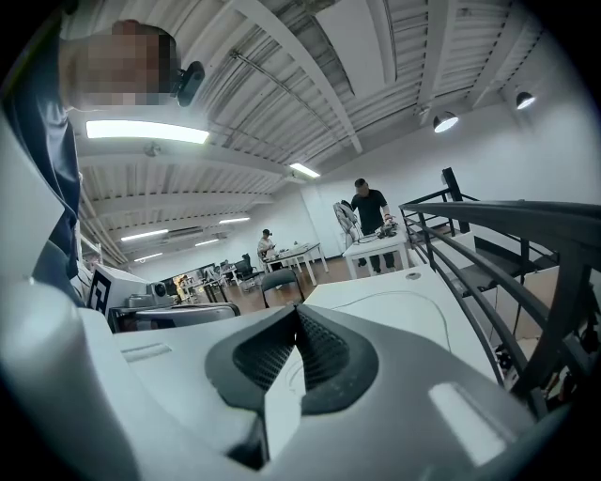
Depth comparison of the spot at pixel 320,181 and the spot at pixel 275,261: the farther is the spot at pixel 320,181.
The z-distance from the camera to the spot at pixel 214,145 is 1.85m.
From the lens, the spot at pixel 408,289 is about 0.43m away.
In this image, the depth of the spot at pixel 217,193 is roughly 3.46m.
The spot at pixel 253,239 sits 5.37m from the camera.
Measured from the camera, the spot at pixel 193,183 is 2.59m away.
